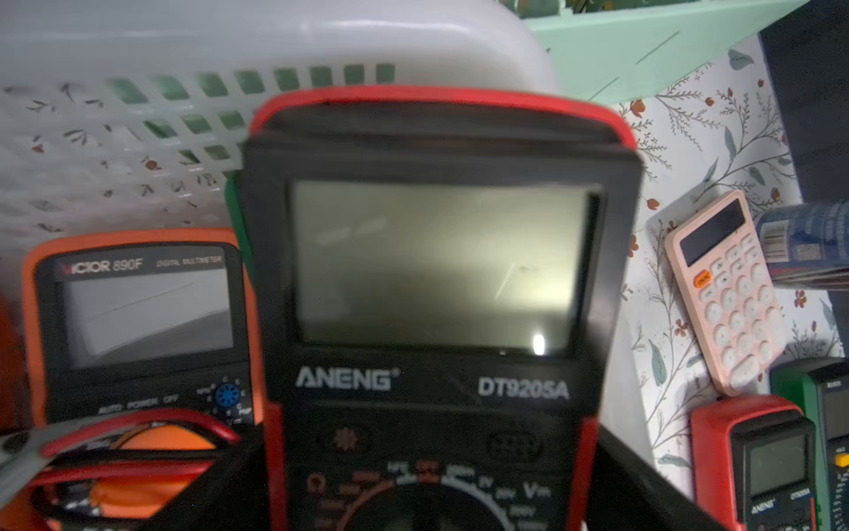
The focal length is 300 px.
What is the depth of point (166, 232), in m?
0.118
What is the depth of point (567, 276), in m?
0.057
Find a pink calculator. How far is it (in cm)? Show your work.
Location: (730, 294)
Edge pixels: (700, 210), (757, 375)
Size in the image = √((757 - 700)² + (375 - 210)²) = 175 px
True size ≈ 14.0 cm
Depth = focal length · true size / size in the image = 300 · 14.0 / 175 = 24.0 cm
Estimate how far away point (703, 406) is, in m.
0.236
